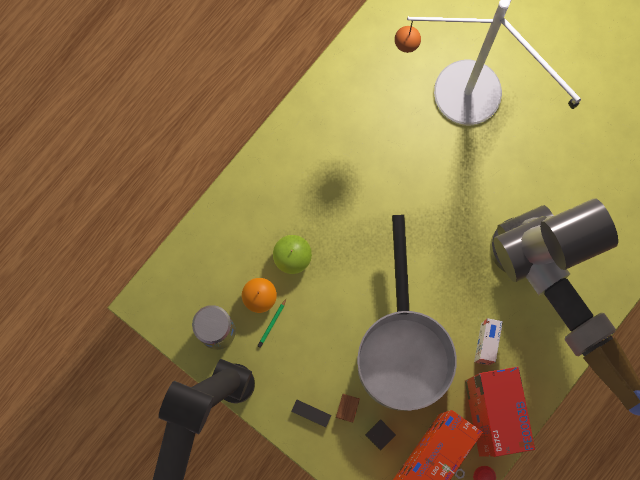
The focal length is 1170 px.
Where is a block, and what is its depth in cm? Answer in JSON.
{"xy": [311, 413], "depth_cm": 206.3}
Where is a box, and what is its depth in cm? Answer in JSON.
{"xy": [500, 412], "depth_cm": 188.1}
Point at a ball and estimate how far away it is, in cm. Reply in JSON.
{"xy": [407, 40], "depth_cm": 185.4}
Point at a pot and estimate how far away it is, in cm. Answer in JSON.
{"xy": [405, 347], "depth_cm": 209.4}
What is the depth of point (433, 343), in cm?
209.5
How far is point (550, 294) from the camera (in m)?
1.84
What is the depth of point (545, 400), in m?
2.08
